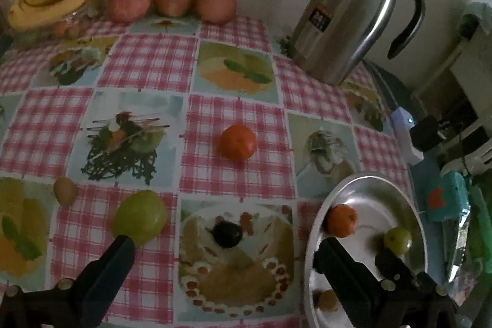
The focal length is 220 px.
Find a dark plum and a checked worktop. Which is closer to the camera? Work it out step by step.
Dark plum: at (228, 234), depth ≈ 18.1 cm
Checked worktop: at (148, 70), depth ≈ 25.4 cm
Comparison: 18.1 < 25.4
Closer: dark plum
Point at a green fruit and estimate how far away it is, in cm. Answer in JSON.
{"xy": [140, 223], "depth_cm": 15.8}
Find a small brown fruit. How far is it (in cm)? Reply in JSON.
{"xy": [64, 190], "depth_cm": 16.2}
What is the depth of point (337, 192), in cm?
20.5
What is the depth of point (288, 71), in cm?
31.2
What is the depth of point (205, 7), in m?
0.297
